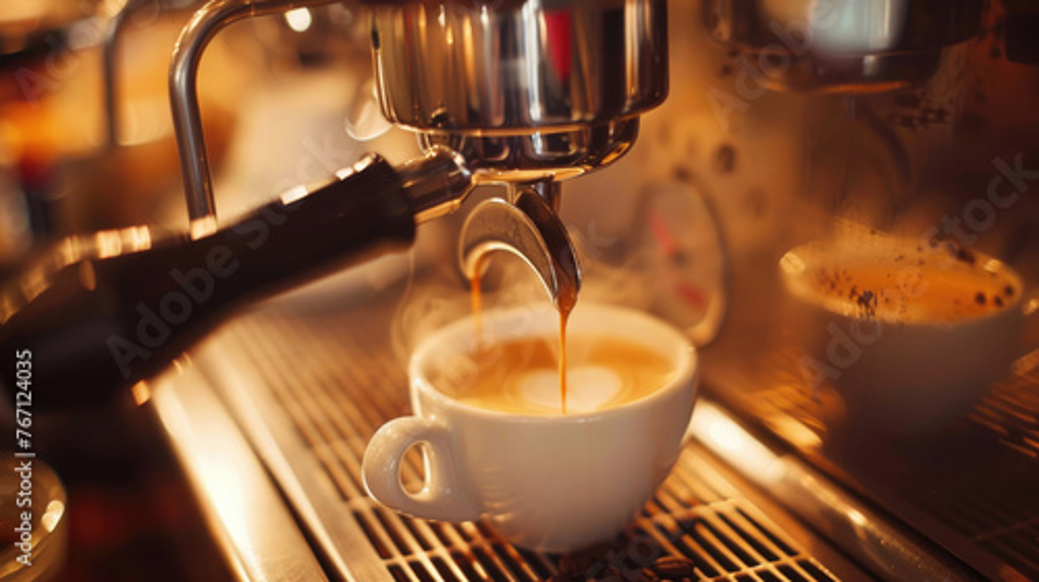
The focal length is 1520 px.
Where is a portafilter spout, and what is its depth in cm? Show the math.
Location: (524, 240)
Edge pixels: (474, 208), (580, 279)
Span in the image = sqrt((580 - 474)^2 + (279 - 208)^2) = 128 px
Real span ≈ 3.4 cm
Depth = focal length * real span / span in the image = 1520 * 3.4 / 128 = 40.4 cm
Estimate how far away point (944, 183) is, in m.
0.417
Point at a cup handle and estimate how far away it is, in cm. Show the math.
Location: (437, 470)
Edge pixels: (377, 431), (470, 520)
Span in the image = sqrt((470 - 377)^2 + (520 - 431)^2) = 129 px
Real span ≈ 3.8 cm
Depth = focal length * real span / span in the image = 1520 * 3.8 / 129 = 44.8 cm
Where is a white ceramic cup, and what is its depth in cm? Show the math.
Location: (537, 450)
Edge pixels: (362, 470), (690, 412)
Span in the image = sqrt((690 - 362)^2 + (470 - 412)^2) = 333 px
Real span ≈ 9.7 cm
Depth = focal length * real span / span in the image = 1520 * 9.7 / 333 = 44.3 cm
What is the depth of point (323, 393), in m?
0.567
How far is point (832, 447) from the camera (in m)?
0.476
